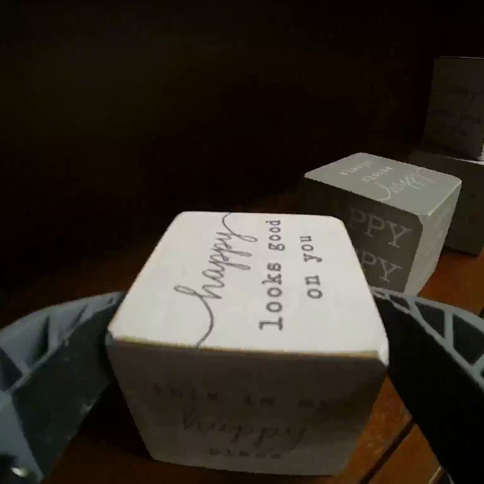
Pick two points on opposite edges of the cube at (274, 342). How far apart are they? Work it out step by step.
Actual span ≈ 7.1 cm
Edge pixels: (107, 335), (387, 348)
Span in pixels = √((387 - 107)² + (348 - 335)²) = 280 px
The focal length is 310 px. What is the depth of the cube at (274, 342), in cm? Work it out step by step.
Depth = focal length · actual span / span in pixels = 310 · 7.1 / 280 = 7.9 cm
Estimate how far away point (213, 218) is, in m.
0.130
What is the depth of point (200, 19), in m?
0.279
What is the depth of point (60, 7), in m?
0.207
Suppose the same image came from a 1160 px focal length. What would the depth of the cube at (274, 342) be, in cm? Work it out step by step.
Depth = focal length · actual span / span in pixels = 1160 · 7.1 / 280 = 29.4 cm
